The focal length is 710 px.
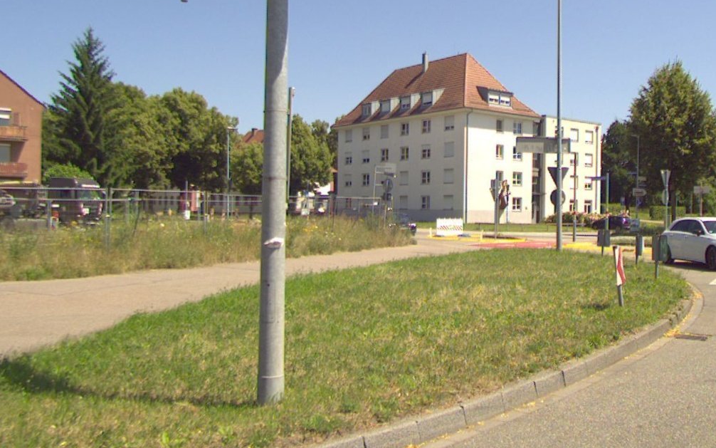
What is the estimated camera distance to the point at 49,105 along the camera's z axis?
59780 millimetres

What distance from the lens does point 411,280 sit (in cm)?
1442

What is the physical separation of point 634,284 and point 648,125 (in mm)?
41325

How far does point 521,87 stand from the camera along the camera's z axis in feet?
244

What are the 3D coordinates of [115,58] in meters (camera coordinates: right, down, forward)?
(-24.14, -15.93, 72.10)

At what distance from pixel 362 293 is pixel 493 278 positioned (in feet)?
11.3

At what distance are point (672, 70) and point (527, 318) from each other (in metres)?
46.0

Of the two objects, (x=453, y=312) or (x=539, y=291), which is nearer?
(x=453, y=312)

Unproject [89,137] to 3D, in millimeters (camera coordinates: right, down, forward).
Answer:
(-26488, -8265, 71728)

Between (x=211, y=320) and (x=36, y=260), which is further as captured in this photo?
(x=36, y=260)

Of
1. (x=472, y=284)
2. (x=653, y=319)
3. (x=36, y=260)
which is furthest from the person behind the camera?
(x=36, y=260)

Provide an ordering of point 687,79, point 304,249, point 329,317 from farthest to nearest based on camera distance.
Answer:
1. point 687,79
2. point 304,249
3. point 329,317

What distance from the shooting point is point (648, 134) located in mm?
48928

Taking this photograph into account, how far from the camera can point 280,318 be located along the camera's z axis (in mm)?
9864

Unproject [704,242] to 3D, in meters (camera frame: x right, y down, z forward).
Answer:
(9.72, 0.49, 19.24)

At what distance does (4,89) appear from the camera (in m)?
57.9

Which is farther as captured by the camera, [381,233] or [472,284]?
[381,233]

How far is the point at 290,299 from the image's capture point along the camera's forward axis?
11769mm

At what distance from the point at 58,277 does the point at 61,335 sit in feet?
24.2

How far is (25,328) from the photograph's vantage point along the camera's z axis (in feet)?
31.6

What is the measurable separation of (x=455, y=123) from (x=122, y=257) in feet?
197

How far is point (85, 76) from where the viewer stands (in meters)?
70.5

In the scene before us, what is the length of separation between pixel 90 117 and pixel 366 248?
52.6 m
